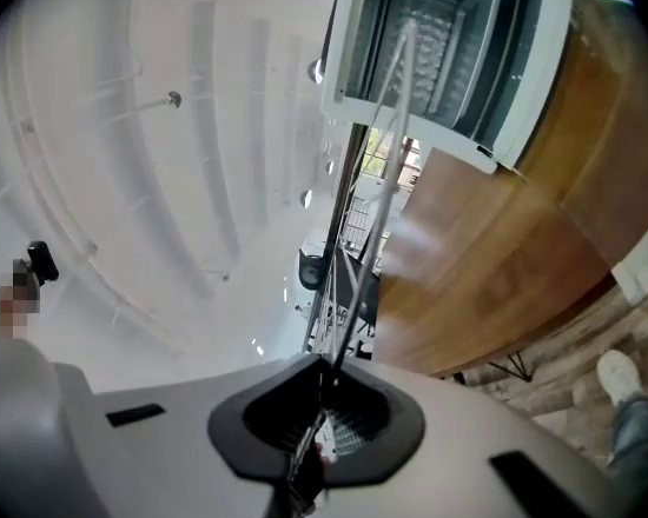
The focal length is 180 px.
Prompt: How far is the surface at <420, 331> from me, looking through this camera? In millimetres, please.
Response: 310

Prompt: Along the viewing direction, how far away is the surface at <423, 125>? In millimetres, please.
Response: 177

Prompt: In this picture, how far from the camera is the surface at <453, 170>? In millimetres, please.
Response: 336

Prompt: If I'm looking through this camera, how far away is the surface at <474, 336>? In millimetres, please.
Response: 177

Prompt: Camera distance of the surface at <445, 134>? In millimetres, please.
Response: 174

Prompt: camera to the surface at <453, 298> distance pls
In millimetres, please.
Response: 248

